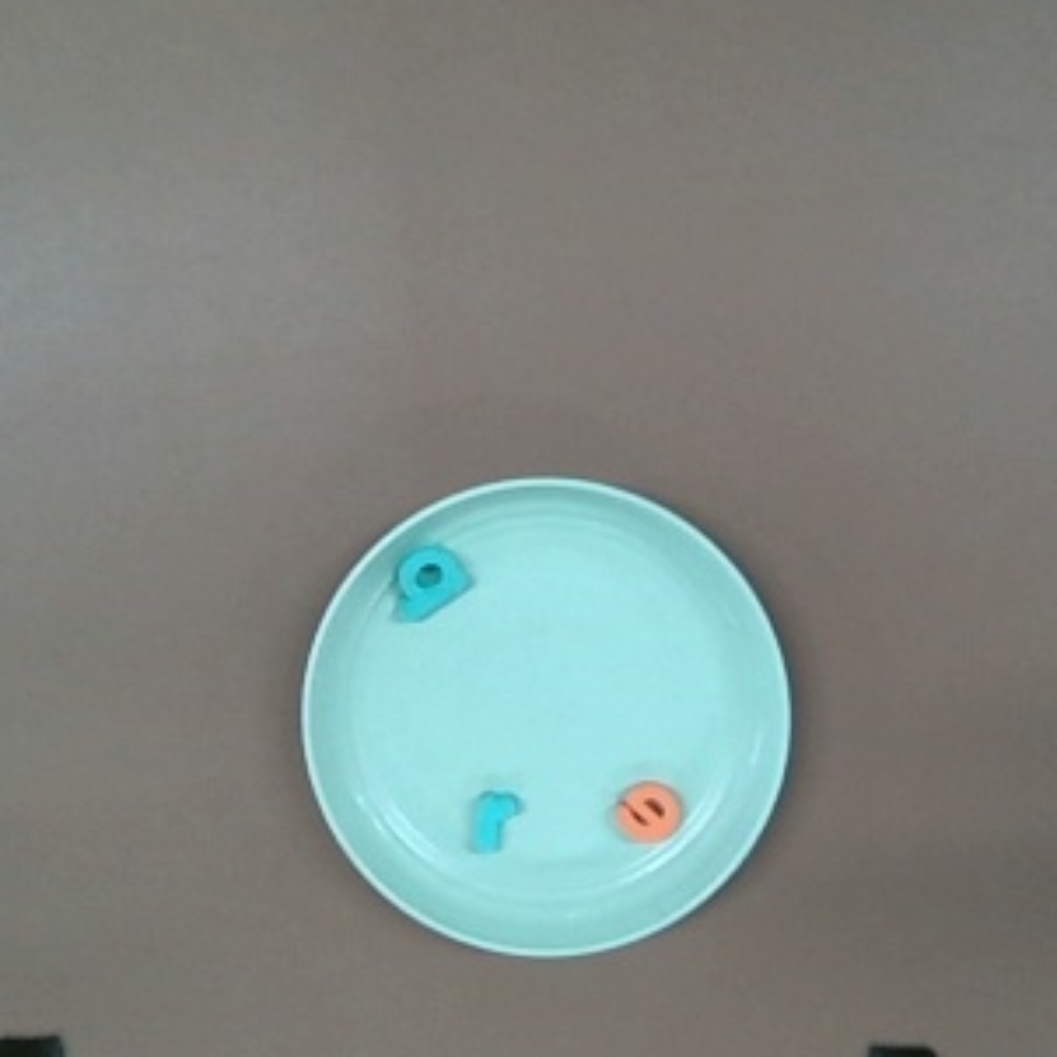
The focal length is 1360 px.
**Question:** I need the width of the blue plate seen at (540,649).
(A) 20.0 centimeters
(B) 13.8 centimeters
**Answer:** (A) 20.0 centimeters

